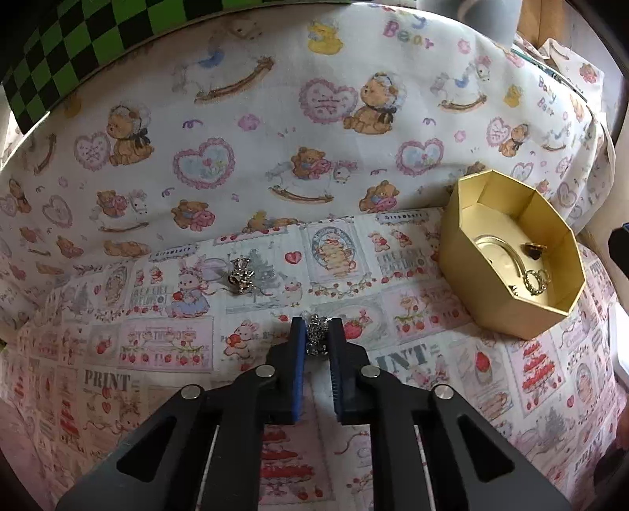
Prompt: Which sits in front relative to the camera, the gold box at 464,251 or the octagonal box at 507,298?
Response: the octagonal box

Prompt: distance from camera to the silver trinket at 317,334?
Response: 124mm

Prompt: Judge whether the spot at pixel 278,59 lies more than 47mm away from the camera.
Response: yes

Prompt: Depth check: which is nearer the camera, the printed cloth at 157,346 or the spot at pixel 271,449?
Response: the spot at pixel 271,449

